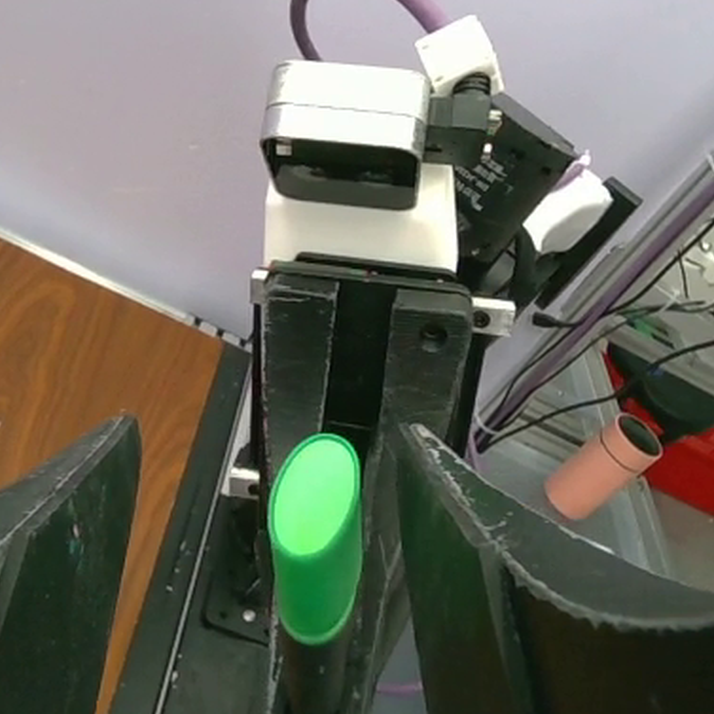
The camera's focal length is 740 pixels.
[request] So is the green cap left of the fingers, or right of them? Format: JSON
[reply] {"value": "right"}
